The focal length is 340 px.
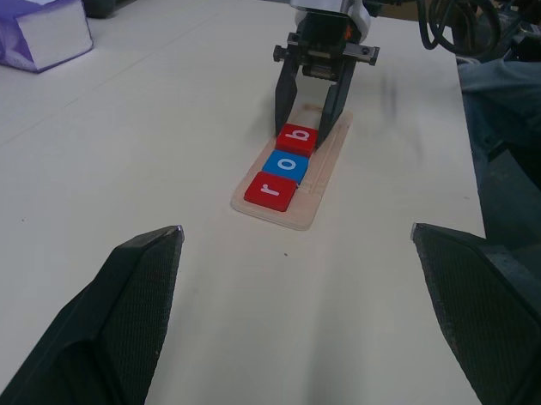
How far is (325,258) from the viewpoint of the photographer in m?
0.222

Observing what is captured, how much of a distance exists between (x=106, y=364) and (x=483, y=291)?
76 millimetres

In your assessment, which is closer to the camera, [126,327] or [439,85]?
[126,327]

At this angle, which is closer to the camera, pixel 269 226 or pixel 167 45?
pixel 269 226

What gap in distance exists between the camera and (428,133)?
344 mm

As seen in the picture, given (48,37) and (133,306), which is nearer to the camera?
(133,306)

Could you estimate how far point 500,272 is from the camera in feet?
0.225

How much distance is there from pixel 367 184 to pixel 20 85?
380mm

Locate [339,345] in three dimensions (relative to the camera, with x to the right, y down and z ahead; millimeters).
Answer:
(37, 77, 183)

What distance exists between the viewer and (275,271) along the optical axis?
0.213 meters

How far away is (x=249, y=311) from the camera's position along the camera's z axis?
0.631ft

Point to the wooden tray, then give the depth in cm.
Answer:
[327, 160], 29.3 cm

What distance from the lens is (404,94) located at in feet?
1.313

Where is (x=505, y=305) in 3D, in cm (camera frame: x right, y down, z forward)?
(4.6, 2.0, 6.5)

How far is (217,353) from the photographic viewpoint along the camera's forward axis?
174mm

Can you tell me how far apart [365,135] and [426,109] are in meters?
0.105

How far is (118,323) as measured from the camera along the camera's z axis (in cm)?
6.3

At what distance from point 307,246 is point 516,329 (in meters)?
0.168
